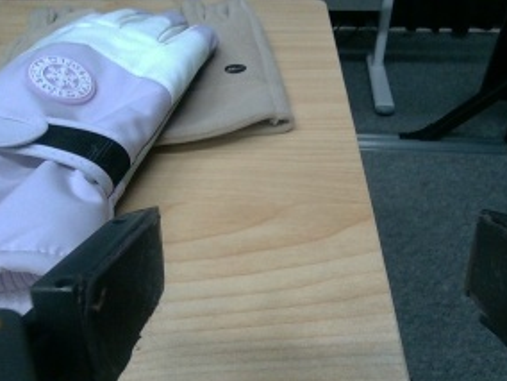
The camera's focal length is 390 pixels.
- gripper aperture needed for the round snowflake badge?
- My estimate is 3.3 centimeters.
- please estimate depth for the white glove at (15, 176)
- Depth: 14.6 centimeters.
